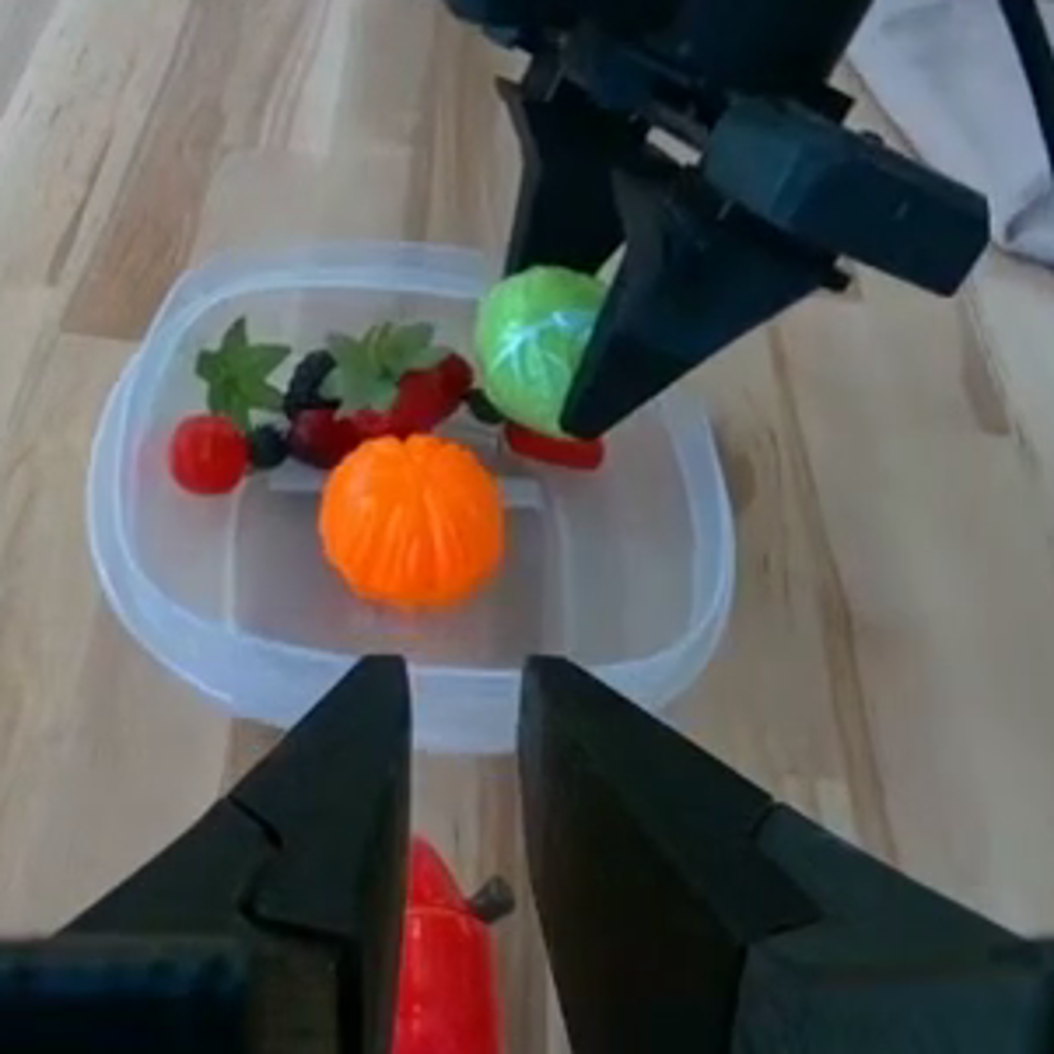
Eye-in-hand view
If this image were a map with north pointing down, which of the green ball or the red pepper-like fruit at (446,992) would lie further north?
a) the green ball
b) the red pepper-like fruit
b) the red pepper-like fruit

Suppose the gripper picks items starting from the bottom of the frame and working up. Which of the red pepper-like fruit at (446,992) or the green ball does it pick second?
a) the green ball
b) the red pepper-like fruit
a) the green ball

